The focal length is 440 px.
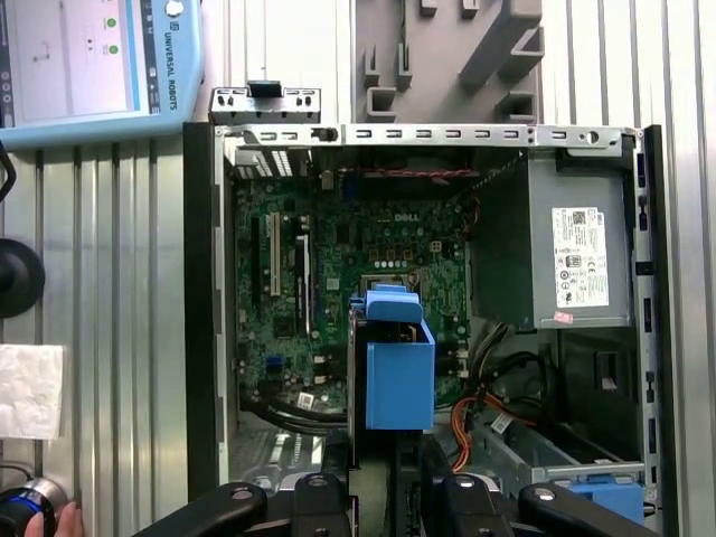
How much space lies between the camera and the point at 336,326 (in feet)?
1.529

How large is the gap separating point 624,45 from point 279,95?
0.435 meters

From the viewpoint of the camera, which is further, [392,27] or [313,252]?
[392,27]

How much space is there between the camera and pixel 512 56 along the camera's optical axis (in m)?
0.466

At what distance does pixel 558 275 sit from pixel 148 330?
404 mm

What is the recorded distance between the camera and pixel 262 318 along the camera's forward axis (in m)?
0.460

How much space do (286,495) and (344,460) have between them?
1.01 inches

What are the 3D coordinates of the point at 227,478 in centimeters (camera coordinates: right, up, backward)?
(-9.3, -14.5, -31.1)

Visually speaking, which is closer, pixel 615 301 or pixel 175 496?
pixel 615 301

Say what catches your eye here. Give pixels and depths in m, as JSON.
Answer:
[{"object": "blue bracket", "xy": [613, 496], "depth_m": 0.326}, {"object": "carrier", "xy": [397, 369], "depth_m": 0.125}, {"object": "white cloth", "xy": [29, 393], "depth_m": 0.455}, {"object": "teach pendant", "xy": [90, 57], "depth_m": 0.446}, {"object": "power supply", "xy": [559, 258], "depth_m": 0.342}]

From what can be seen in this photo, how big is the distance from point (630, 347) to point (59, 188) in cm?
57.1

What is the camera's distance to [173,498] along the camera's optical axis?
46.3cm

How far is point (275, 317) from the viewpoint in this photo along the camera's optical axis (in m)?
0.461

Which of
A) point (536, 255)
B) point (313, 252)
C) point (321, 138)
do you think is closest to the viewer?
point (321, 138)

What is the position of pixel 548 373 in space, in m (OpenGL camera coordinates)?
(0.210, -0.110, -0.486)

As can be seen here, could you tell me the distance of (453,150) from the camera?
33.1cm

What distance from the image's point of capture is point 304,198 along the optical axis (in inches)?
18.48

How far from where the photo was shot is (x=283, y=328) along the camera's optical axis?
0.462m
